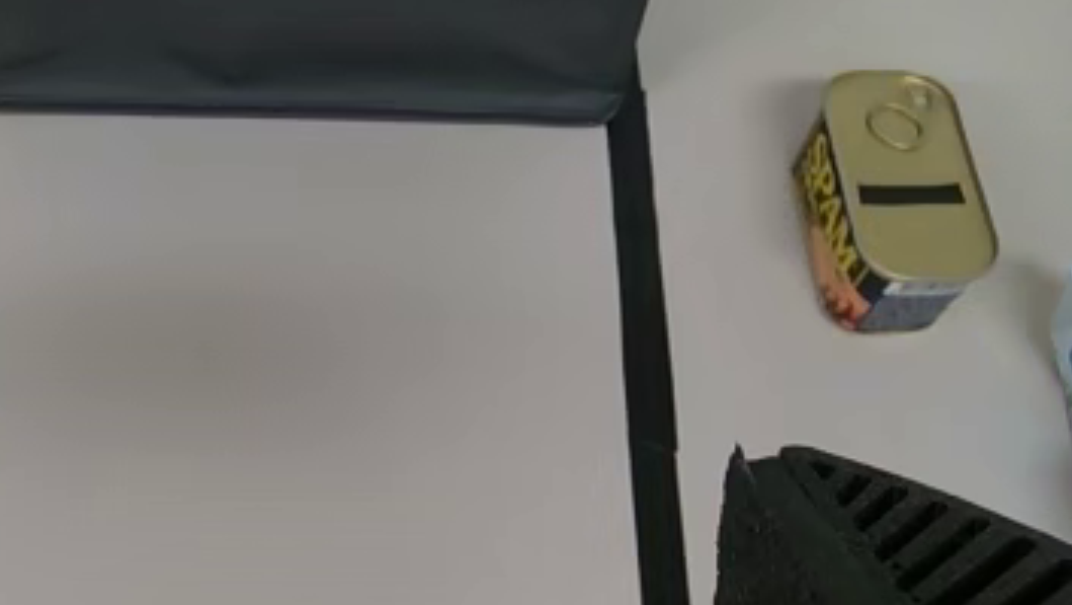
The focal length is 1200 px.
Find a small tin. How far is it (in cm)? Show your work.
Location: (891, 190)
Endpoints: (867, 73), (918, 326)
Span in the image = √((918 - 867)² + (326 - 73)²) = 258 px
Real span ≈ 10.8 cm
Depth = focal length × real span / span in the image = 1200 × 10.8 / 258 = 50.2 cm
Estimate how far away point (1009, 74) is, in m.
0.558
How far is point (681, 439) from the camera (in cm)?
47.6
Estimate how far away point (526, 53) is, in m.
0.507
